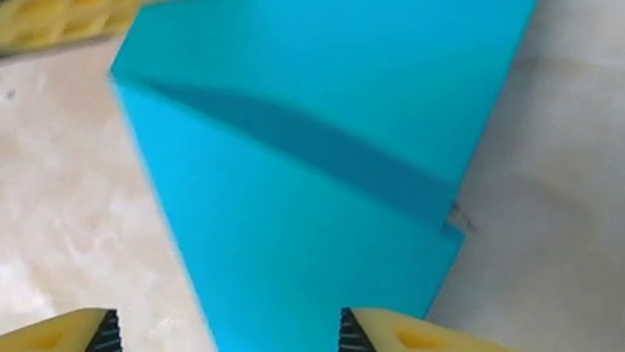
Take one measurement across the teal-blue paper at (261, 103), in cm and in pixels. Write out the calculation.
True span ≈ 9.4 cm
Edges: (120, 53), (461, 174)
Apparent span = √((461 - 120)² + (174 - 53)²) = 362 px
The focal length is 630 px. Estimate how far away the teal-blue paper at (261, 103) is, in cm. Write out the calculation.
Depth = focal length · true span / apparent span = 630 · 9.4 / 362 = 16.4 cm
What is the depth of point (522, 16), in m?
0.164
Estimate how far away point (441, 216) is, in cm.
15.3
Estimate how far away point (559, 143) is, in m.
0.167
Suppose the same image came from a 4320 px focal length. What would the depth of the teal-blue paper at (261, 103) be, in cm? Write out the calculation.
Depth = focal length · true span / apparent span = 4320 · 9.4 / 362 = 112.2 cm
